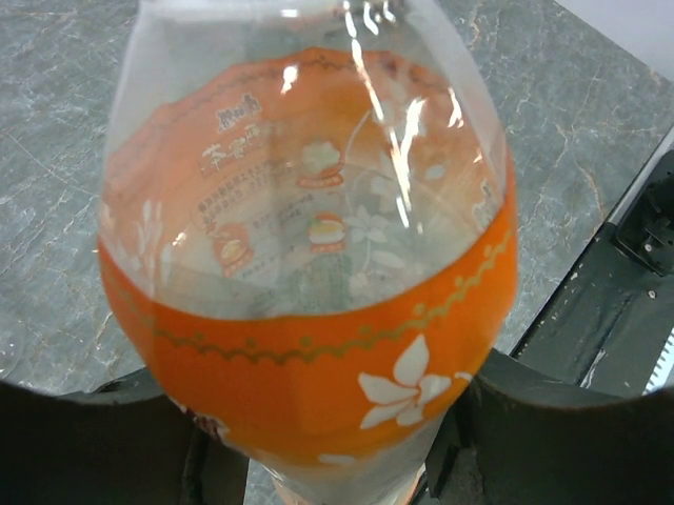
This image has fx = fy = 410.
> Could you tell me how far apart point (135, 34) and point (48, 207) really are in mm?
240 millimetres
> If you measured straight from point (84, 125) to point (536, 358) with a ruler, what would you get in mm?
501 millimetres
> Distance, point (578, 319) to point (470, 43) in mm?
398 millimetres
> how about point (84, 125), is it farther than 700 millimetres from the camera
nope
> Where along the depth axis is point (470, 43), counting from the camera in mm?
572 millimetres
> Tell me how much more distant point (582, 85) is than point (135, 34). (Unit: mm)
103 millimetres
